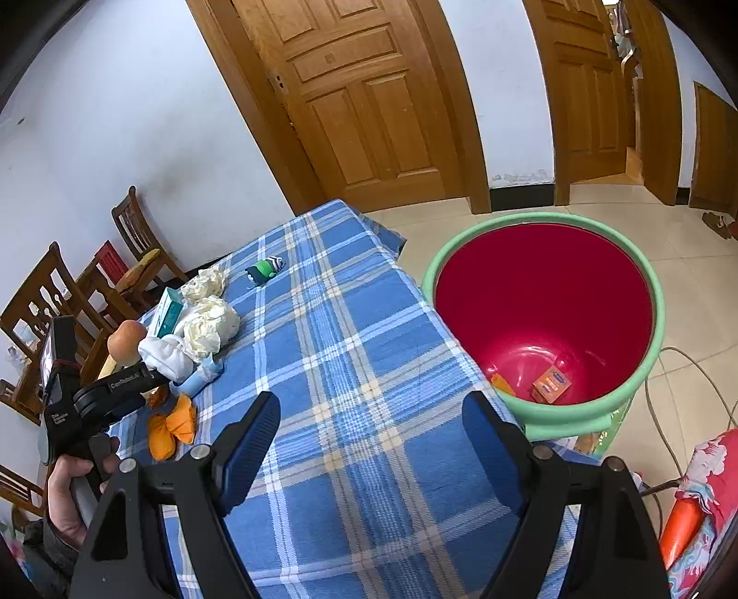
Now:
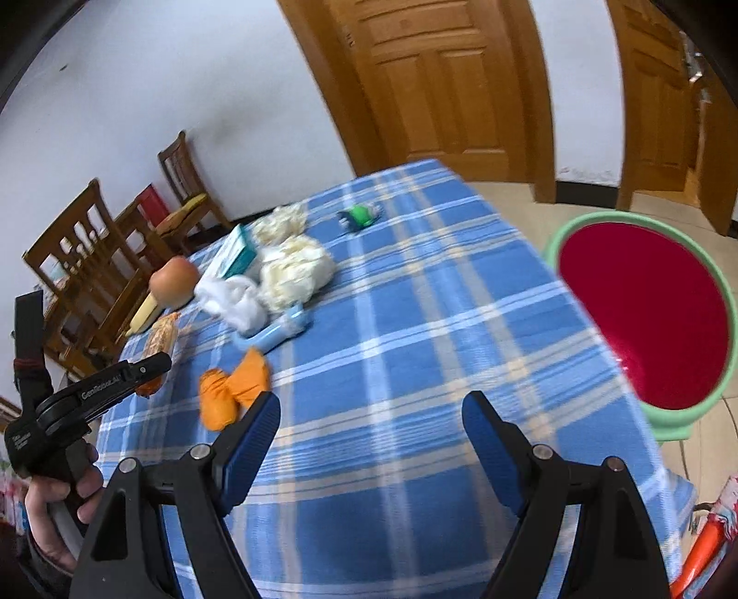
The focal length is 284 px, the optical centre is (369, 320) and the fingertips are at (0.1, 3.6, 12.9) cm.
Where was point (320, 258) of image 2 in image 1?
[223, 315]
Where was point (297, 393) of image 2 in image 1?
[214, 425]
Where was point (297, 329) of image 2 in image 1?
[212, 375]
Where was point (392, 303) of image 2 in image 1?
[280, 345]
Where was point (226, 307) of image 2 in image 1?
[160, 361]
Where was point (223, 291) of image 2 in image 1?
[158, 349]
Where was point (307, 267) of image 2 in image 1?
[213, 324]
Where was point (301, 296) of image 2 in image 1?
[212, 348]
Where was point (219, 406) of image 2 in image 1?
[161, 440]
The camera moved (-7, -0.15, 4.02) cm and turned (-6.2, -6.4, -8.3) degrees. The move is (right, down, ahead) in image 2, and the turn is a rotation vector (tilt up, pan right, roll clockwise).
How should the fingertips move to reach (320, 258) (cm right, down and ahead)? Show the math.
Match in image 1: (223, 315)
Lens distortion: too large to triangulate
Estimated depth ≈ 21.5 cm
Right of the camera ≈ -3.8 cm
Down from the camera ≈ -4.9 cm
Offset = (right, down, depth) - fingertips = (-3.8, -4.9, 21.5) - (0.1, 3.6, 12.9) = (-3.9, -8.5, 8.6) cm
Between the fingers? no
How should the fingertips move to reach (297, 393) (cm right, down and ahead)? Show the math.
Match in image 1: (214, 425)
Lens distortion: too large to triangulate
Estimated depth ≈ 18.8 cm
Right of the camera ≈ -5.0 cm
Down from the camera ≈ 5.1 cm
Offset = (right, down, depth) - fingertips = (-5.0, 5.1, 18.8) - (0.1, 3.6, 12.9) = (-5.1, 1.5, 5.9) cm
Between the fingers? no
